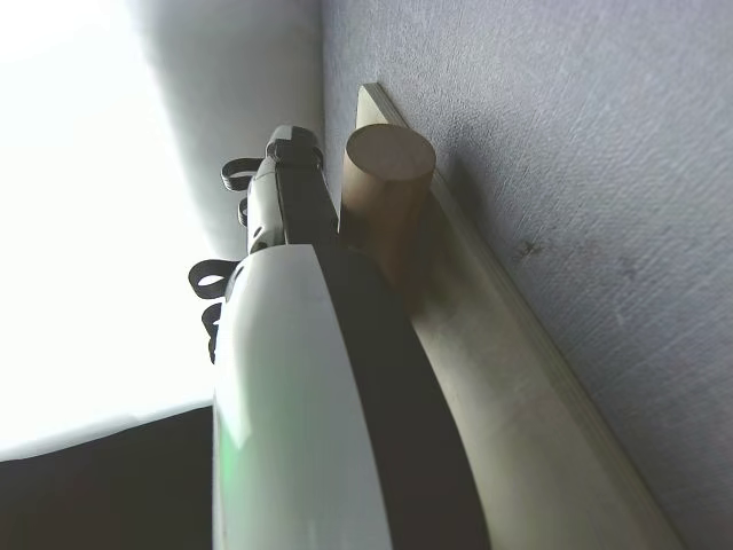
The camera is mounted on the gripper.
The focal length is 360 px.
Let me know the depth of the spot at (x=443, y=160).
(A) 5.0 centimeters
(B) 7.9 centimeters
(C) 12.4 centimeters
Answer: C
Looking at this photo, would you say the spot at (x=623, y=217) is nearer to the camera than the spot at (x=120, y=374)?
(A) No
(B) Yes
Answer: B
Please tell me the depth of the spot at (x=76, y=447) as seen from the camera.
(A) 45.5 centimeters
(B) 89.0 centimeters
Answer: A
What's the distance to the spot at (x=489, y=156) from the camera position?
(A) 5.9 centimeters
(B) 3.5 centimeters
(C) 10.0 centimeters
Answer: C
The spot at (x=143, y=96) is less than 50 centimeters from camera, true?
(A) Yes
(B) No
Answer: A
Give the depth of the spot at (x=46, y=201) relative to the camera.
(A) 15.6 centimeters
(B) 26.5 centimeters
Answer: B
